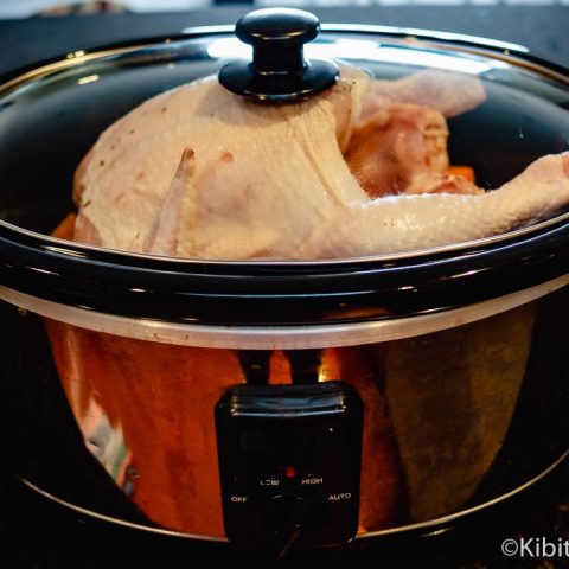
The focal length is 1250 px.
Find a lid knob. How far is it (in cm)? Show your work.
Location: (277, 57)
Endpoints: (222, 68), (334, 64)
Apparent size = sqrt((334 - 222)**2 + (68 - 64)**2) = 112 px
Physical size ~ 7.0 cm
Depth = focal length * physical size / apparent size = 1250 * 7.0 / 112 = 78.1 cm
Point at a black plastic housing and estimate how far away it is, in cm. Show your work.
Location: (289, 464)
Endpoints: (287, 548), (292, 385)
Apparent size = sqrt((292 - 287)**2 + (548 - 385)**2) = 163 px
Physical size ~ 8.8 cm
Depth = focal length * physical size / apparent size = 1250 * 8.8 / 163 = 67.5 cm
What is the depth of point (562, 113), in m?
0.829
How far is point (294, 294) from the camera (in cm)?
62.6
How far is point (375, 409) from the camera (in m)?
0.682
